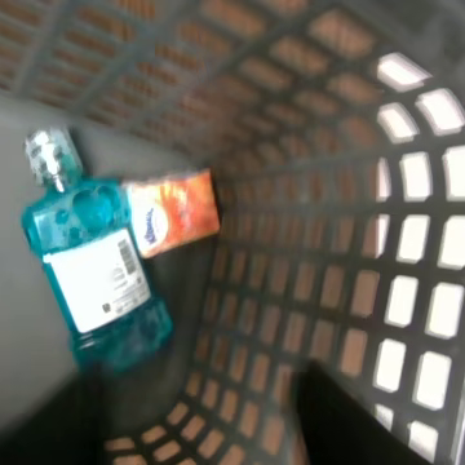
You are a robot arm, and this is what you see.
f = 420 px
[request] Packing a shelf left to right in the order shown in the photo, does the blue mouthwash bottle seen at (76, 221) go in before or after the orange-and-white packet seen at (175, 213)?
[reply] before
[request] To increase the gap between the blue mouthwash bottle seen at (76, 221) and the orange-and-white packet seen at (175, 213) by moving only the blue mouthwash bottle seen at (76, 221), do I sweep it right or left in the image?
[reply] left
